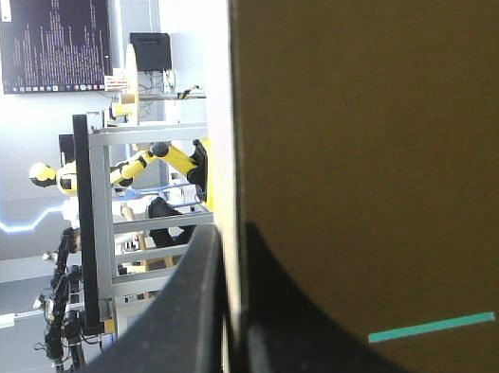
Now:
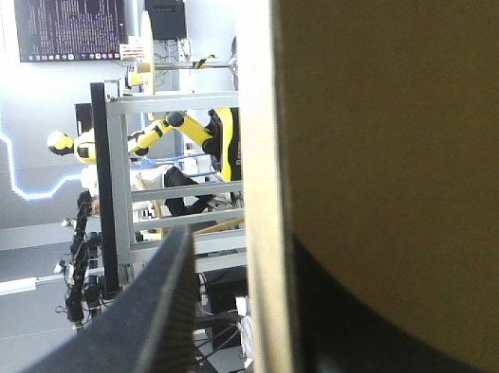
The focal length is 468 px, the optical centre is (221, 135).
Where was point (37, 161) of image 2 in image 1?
[18, 193]
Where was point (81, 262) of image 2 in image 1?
[61, 297]
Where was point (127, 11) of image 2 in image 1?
[112, 44]
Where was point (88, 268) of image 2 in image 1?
[69, 303]
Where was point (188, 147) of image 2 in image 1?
[173, 177]
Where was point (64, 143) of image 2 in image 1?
[46, 174]
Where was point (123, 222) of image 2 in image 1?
[105, 253]
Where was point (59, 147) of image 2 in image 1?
[41, 178]
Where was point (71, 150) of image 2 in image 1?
[53, 182]
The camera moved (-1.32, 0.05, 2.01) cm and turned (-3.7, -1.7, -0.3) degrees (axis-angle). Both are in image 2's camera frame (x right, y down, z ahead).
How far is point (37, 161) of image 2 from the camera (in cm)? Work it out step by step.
Same point in image 1: (18, 193)
Lens distortion: small
With the camera's turn undone = (18, 193) rotated by (3.7, 1.7, 0.3) degrees = (35, 161)
Parallax in x = 35 - 37 = -2 px, too small to triangulate
Depth: about 545.2 cm
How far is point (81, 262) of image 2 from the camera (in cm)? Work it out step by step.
Same point in image 1: (61, 297)
Lens distortion: small
With the camera's turn undone = (61, 297) rotated by (3.7, 1.7, 0.3) degrees = (79, 262)
Parallax in x = 79 - 81 = -2 px, too small to triangulate
Depth: about 208.0 cm
